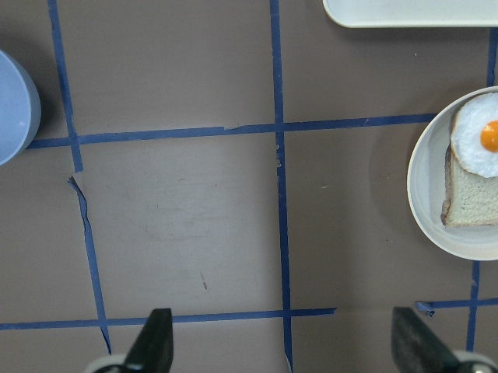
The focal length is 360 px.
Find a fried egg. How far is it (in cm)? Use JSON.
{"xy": [475, 131], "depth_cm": 38.9}
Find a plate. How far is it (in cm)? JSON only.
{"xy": [469, 242], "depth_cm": 43.6}
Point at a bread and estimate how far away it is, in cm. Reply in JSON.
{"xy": [471, 202], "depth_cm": 41.5}
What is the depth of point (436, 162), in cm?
41.8
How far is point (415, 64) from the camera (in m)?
0.403
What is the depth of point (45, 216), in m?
0.442
